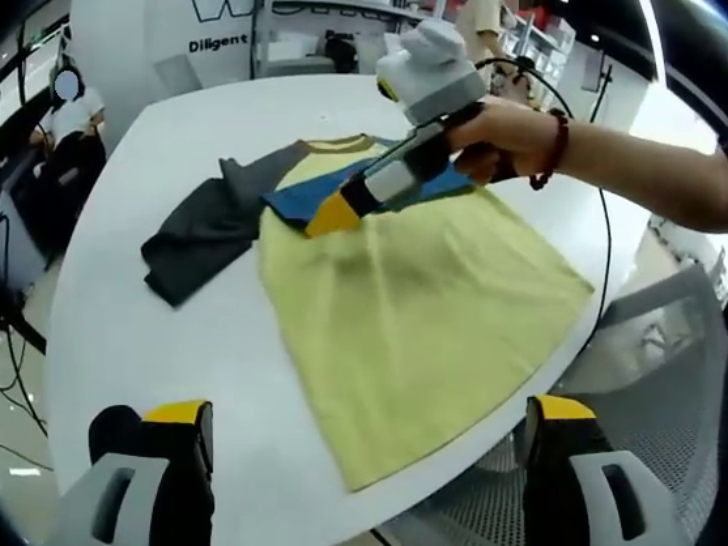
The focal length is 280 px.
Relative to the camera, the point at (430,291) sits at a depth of 0.248m.
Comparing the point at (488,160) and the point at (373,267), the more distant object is the point at (373,267).
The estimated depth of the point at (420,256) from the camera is 0.275m.
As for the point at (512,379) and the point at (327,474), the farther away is the point at (512,379).
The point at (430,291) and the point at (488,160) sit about 0.127m from each other.
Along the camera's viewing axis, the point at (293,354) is 0.193m out.
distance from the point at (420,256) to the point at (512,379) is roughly 0.148m
